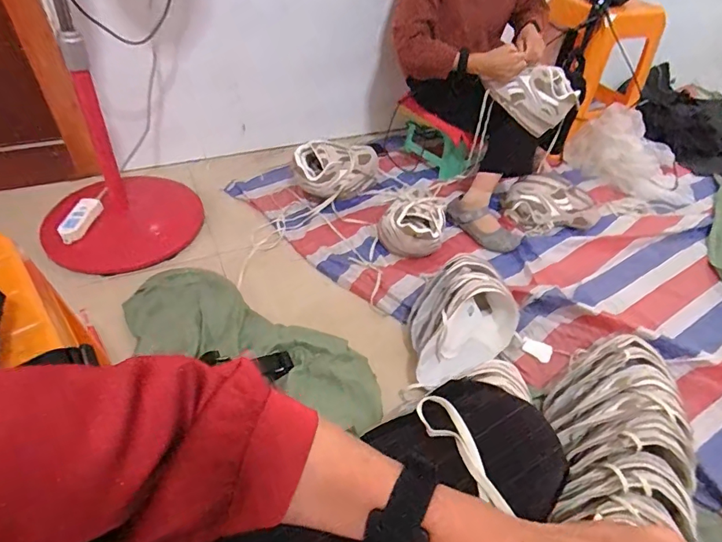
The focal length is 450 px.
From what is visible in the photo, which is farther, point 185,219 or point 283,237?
point 185,219

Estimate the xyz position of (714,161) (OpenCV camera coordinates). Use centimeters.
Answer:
(137.9, -42.5, 175.1)

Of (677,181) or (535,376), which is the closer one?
(535,376)

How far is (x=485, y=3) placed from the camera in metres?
1.266

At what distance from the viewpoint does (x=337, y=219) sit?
1.377 m

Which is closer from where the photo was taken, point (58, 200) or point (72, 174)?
point (58, 200)

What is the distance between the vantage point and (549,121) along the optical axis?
117.5 cm

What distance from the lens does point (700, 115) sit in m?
1.943

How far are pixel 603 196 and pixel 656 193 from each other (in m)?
0.170

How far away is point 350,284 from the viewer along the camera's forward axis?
116.6 centimetres

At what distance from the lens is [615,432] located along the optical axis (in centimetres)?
75.7

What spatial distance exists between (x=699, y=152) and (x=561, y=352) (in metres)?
1.301

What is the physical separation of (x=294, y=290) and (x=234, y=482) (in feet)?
2.888

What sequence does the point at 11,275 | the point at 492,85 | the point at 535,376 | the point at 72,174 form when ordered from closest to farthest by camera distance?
the point at 11,275 → the point at 535,376 → the point at 492,85 → the point at 72,174

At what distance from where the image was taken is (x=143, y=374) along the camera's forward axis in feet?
0.902

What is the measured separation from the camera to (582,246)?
1.347 metres

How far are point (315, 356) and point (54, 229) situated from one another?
0.891 meters

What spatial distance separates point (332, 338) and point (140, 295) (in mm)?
505

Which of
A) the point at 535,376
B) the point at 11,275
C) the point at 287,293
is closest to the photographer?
the point at 11,275

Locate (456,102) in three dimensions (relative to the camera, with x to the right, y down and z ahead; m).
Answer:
(0.292, -0.512, 1.369)

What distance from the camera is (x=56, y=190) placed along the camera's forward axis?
153.6 cm

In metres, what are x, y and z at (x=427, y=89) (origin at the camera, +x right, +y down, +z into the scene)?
(0.209, -0.571, 1.414)

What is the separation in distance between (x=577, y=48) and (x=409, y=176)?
735 millimetres
